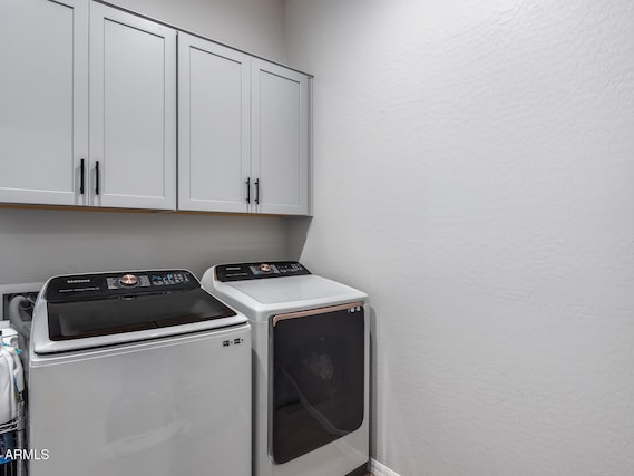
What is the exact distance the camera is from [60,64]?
4.91ft

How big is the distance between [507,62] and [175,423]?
1828 mm

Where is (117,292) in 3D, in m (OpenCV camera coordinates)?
(-0.87, 0.24, 1.62)

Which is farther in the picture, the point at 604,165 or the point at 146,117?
the point at 146,117

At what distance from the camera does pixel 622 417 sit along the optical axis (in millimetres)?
1139

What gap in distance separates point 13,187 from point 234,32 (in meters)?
1.57

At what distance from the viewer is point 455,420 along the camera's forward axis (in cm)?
159

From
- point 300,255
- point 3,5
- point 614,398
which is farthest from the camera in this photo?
point 300,255

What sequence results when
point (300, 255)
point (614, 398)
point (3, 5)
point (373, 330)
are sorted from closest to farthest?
point (614, 398), point (3, 5), point (373, 330), point (300, 255)

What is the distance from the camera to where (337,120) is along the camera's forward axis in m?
2.15

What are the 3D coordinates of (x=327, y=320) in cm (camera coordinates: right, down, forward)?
(5, 39, 173)

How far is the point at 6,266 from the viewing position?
1.66m

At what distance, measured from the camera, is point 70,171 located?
5.02ft

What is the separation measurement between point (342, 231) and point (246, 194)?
587 mm

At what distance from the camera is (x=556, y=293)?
128 centimetres

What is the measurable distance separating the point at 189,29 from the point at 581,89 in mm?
2031

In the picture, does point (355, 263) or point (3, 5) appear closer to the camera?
point (3, 5)

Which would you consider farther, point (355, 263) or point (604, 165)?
point (355, 263)

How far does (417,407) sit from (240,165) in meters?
1.54

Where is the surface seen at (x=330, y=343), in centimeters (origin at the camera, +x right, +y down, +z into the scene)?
(7, 51, 174)

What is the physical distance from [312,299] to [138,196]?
930mm

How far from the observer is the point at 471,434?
1.53m

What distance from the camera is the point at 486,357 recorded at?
1.49 meters
